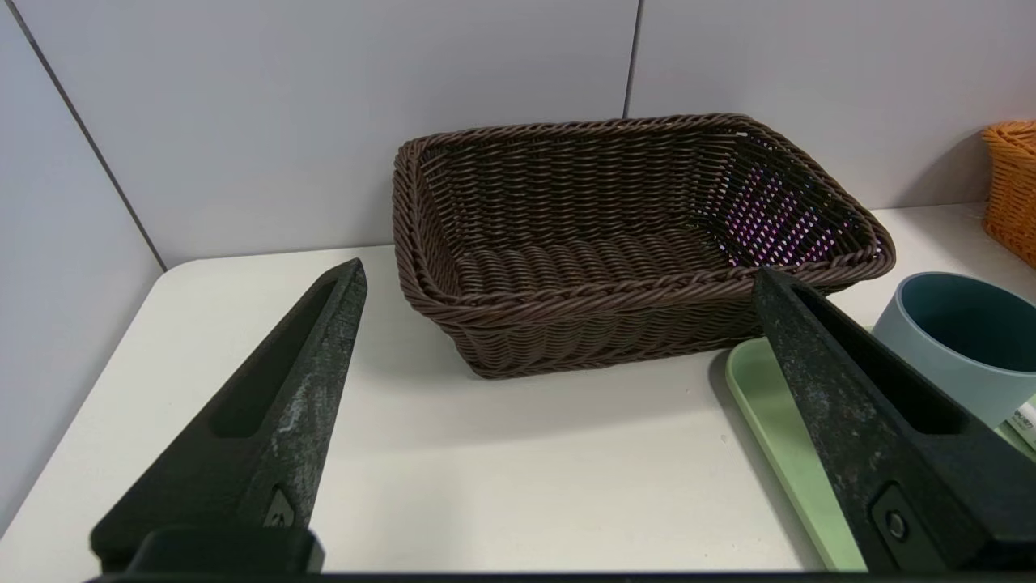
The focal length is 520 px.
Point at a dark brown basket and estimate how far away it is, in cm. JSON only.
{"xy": [588, 233], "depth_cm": 45.8}
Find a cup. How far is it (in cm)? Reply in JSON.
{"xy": [955, 325], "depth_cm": 28.5}
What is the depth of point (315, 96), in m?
0.376
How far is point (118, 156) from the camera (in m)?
0.385
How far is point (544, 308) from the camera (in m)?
0.269
